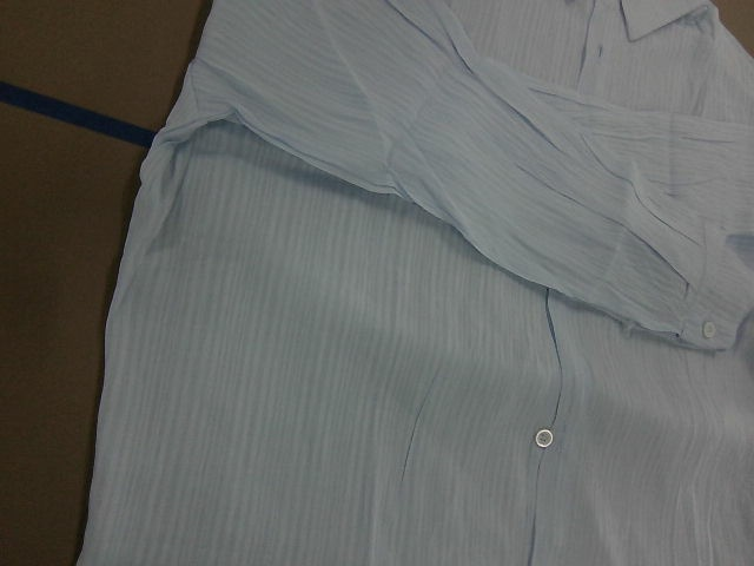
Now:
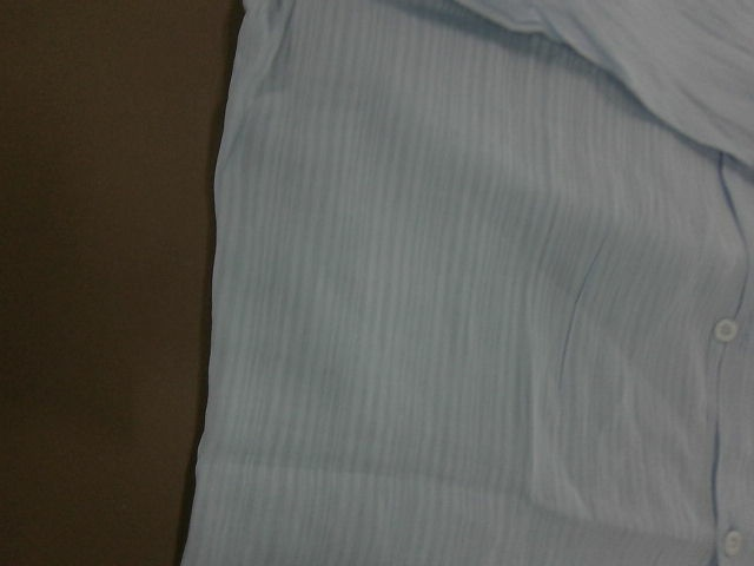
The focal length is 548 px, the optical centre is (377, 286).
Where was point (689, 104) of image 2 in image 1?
[518, 251]
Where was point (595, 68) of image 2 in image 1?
[441, 224]
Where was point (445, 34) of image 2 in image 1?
[315, 197]
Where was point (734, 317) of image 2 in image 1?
[550, 427]
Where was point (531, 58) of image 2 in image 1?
[388, 215]
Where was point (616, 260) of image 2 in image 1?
[452, 383]
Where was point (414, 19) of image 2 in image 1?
[288, 185]
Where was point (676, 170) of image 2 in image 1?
[506, 306]
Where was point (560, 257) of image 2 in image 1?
[404, 383]
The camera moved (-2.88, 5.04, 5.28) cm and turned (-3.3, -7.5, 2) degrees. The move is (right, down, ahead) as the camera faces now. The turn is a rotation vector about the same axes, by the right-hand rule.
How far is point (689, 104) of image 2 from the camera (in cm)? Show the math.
In image 1: (518, 251)
Lens distortion: small
With the camera's turn undone = (518, 251) rotated by (3.3, 7.5, -2) degrees = (597, 210)
Disparity in y = 210 - 104 = 106 px
Pixels from centre = 210 - 286 = -76 px
Depth = (focal length * move down - pixels from centre * move ahead) / disparity = (548 * 5.04 - (-76) * 5.28) / 106 = (2761.92 - (-401.28)) / 106 = 3163.2 / 106 = 29.8 cm
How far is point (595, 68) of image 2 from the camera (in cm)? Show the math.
In image 1: (441, 224)
Lens distortion: small
With the camera's turn undone = (441, 224) rotated by (3.3, 7.5, -2) degrees = (513, 186)
Disparity in y = 186 - 68 = 118 px
Pixels from centre = 186 - 286 = -100 px
Depth = (focal length * move down - pixels from centre * move ahead) / disparity = (548 * 5.04 - (-100) * 5.28) / 118 = (2761.92 - (-528)) / 118 = 3289.92 / 118 = 27.9 cm
